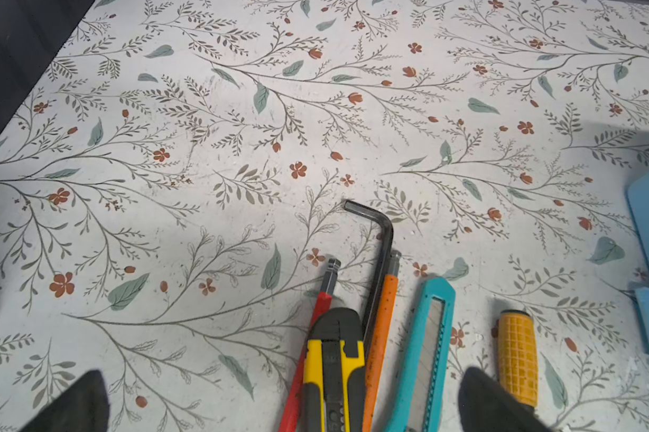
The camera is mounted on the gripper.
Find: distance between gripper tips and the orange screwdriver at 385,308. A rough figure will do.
Measured from the fingertips, the orange screwdriver at 385,308 is 186 mm away.
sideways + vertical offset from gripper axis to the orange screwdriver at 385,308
To center the orange screwdriver at 385,308 on the tool axis, the gripper moves 78 mm right and 103 mm down.
